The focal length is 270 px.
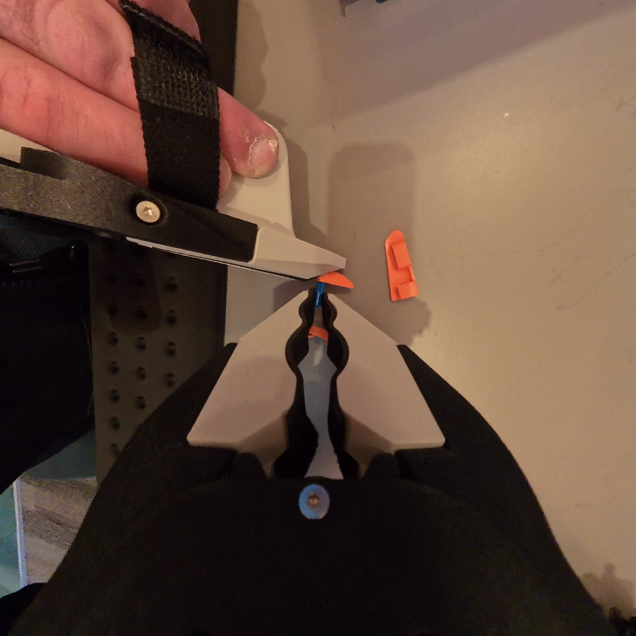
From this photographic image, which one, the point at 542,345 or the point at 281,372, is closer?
the point at 281,372

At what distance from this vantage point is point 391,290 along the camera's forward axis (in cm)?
15.5

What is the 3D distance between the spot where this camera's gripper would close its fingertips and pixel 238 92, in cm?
13.4

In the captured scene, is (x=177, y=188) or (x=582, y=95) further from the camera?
(x=582, y=95)

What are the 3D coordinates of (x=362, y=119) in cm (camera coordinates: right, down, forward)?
(2.5, -11.2, 15.0)

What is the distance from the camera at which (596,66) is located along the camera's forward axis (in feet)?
0.406

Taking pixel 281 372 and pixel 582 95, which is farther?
pixel 582 95

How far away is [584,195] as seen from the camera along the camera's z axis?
0.131 metres

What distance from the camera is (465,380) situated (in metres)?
0.155

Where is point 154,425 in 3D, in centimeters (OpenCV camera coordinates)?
(-4.1, 2.7, 6.7)

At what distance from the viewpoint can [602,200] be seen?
130 millimetres

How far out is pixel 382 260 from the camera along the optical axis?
158mm

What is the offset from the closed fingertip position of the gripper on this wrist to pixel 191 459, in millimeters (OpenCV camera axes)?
(-29, 46, -93)

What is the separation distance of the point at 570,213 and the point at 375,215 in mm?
95

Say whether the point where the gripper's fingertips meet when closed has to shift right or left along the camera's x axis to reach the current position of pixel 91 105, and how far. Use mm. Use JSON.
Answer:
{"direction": "left", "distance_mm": 61}

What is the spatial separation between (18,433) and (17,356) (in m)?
0.062

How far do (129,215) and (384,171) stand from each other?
131 mm

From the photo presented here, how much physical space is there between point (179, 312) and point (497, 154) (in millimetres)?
201

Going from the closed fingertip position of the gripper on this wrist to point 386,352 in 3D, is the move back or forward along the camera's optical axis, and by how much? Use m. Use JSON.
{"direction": "back", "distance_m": 0.062}

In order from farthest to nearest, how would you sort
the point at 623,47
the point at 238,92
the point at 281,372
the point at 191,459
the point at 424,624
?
the point at 238,92 > the point at 623,47 > the point at 281,372 > the point at 191,459 > the point at 424,624

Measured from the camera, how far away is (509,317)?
14.5cm

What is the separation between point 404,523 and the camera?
0.047 meters

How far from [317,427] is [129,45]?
0.623 ft

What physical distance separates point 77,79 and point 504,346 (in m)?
0.200

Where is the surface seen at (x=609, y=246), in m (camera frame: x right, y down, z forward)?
(0.143, -0.035, 0.131)

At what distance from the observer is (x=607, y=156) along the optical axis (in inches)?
5.00

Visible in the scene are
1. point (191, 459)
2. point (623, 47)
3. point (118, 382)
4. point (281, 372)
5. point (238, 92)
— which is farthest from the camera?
point (118, 382)
